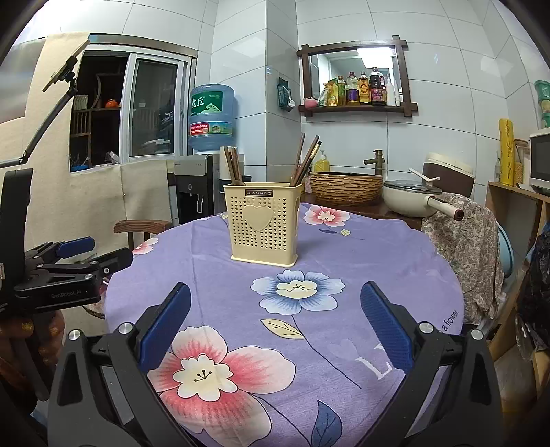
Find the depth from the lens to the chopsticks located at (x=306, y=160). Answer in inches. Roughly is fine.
15 in from the camera.
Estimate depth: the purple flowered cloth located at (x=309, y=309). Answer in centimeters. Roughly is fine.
Somewhere near 27 cm.
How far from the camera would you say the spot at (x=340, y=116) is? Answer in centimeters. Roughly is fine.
120 cm from the camera.
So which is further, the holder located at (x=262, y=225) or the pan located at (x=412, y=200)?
the pan
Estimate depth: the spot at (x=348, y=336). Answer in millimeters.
Estimated at 214 mm.
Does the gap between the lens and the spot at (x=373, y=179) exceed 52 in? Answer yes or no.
No
